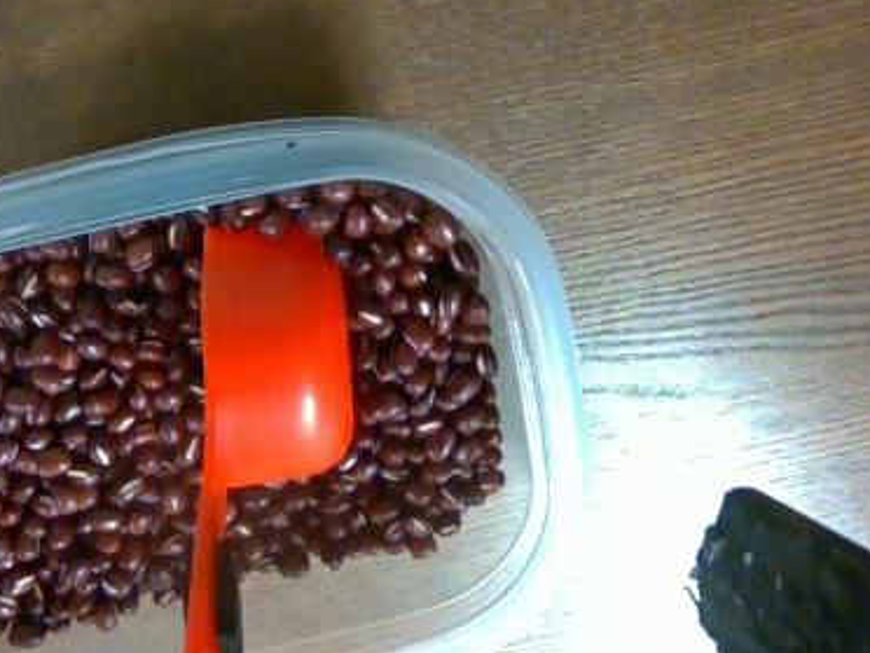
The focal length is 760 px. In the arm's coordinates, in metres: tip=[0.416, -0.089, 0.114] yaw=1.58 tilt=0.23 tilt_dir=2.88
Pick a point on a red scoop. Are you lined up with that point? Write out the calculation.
Red scoop: at (277, 373)
Spot straight below the gripper: (334, 356)
Offset right in the picture ≈ -0.011 m
Offset up in the picture ≈ -0.002 m
Picture right, in the arm's axes = (cos(yaw), sin(yaw)) = (cos(1.58), sin(1.58)) = (-0.009, 1.000)
Picture up, in the arm's axes = (-sin(yaw), cos(yaw)) = (-1.000, -0.009)
Move = offset right × picture right + offset up × picture up = -0.011 × (-0.009, 1.000) + (-0.002) × (-1.000, -0.009) = (0.002, -0.011) m
Target = tip + move = (0.416, -0.089) + (0.002, -0.011) = (0.418, -0.100) m
Distance to move = √(0.002² + (-0.011)²) = 0.011 m
Lined up (within 0.02 m)? 0.011 < 0.02, so yes
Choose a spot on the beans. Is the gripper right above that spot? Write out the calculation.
Beans: at (54, 406)
Spot straight below the gripper: (334, 356)
Offset right in the picture ≈ -0.061 m
Offset up in the picture ≈ -0.016 m
Picture right, in the arm's axes = (cos(yaw), sin(yaw)) = (cos(1.58), sin(1.58)) = (-0.009, 1.000)
Picture up, in the arm's axes = (-sin(yaw), cos(yaw)) = (-1.000, -0.009)
Move = offset right × picture right + offset up × picture up = -0.061 × (-0.009, 1.000) + (-0.016) × (-1.000, -0.009) = (0.017, -0.061) m
Target = tip + move = (0.416, -0.089) + (0.017, -0.061) = (0.433, -0.150) m
Distance to move = √(0.017² + (-0.061)²) = 0.063 m
Lined up (within 0.02 m)? 0.063 ≥ 0.02, so no
